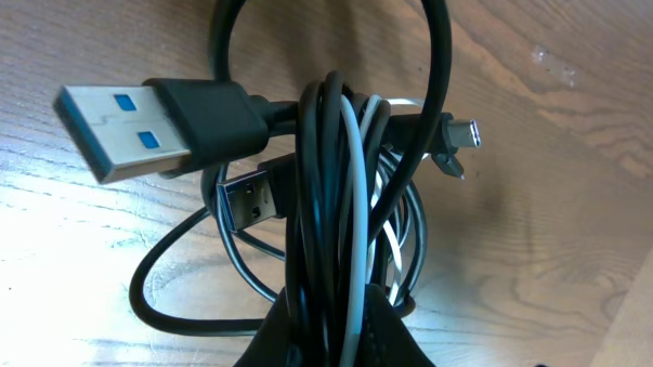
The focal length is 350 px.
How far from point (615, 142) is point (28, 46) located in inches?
22.94

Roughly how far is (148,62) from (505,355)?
1.797ft

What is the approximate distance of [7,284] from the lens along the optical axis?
187 mm

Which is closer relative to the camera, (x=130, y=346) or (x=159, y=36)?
(x=159, y=36)

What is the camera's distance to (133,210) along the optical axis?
8.03 inches

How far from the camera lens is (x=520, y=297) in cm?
45.1

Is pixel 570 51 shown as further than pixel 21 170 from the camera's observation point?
Yes

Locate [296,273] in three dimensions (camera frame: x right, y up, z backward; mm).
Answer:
(-7, -21, -84)

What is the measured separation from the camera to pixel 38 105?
16.9cm

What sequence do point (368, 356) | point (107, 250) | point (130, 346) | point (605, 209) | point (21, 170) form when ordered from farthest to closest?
point (605, 209) → point (130, 346) → point (107, 250) → point (21, 170) → point (368, 356)

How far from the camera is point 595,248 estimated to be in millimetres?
512

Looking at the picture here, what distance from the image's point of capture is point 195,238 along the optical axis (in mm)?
226

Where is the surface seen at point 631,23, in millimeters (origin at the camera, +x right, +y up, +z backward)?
(336, 176, -377)

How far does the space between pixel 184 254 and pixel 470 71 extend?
0.259 metres

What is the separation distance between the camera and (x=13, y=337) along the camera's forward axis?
196 mm

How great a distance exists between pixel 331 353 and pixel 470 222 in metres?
0.309

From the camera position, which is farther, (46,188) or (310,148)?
(46,188)

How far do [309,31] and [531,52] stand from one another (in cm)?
22.3

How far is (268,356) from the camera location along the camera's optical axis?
0.199 ft

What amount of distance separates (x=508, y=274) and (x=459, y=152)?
7.94 inches

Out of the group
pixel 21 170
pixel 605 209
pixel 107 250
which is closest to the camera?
pixel 21 170

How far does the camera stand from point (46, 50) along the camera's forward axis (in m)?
0.164

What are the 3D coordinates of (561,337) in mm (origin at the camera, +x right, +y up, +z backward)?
(381, -250, -559)
